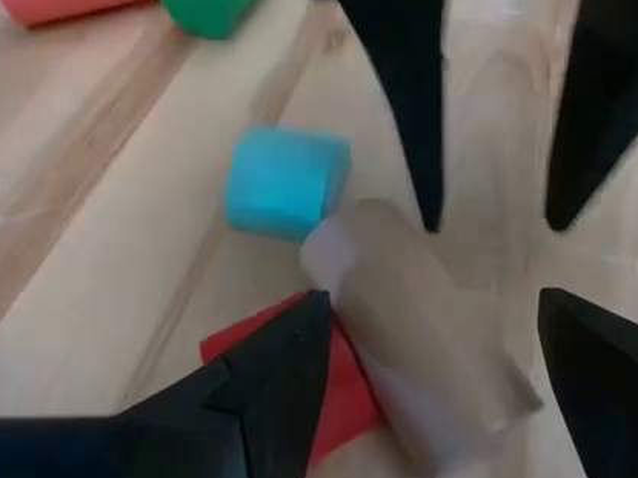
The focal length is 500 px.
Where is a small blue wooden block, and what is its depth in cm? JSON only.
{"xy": [289, 171], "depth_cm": 14.4}
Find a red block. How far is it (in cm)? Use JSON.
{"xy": [351, 417], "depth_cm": 11.1}
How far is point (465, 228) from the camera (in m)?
0.15
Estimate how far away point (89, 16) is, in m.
0.21
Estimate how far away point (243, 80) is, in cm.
19.1
